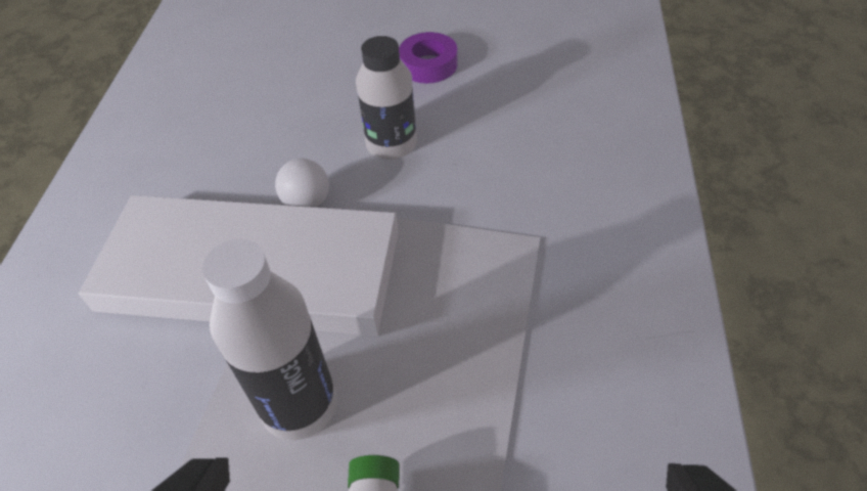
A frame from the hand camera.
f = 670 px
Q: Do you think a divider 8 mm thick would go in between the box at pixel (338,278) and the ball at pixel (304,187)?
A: no
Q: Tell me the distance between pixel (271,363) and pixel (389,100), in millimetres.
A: 264
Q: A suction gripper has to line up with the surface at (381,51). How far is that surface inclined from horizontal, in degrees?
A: 0
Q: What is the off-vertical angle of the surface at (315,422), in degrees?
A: 0
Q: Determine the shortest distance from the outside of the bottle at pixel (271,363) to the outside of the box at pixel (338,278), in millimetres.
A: 30
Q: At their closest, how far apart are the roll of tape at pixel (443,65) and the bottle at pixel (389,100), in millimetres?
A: 62
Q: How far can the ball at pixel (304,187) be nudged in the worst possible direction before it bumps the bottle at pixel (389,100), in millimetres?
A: 56
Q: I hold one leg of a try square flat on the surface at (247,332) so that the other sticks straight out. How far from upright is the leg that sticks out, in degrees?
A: 67
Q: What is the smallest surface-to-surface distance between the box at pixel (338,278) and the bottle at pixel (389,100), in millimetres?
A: 85
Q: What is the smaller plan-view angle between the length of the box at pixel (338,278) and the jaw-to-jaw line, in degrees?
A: 6
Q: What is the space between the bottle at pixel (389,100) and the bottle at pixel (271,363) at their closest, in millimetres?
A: 211
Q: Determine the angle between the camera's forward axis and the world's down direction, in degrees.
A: 38
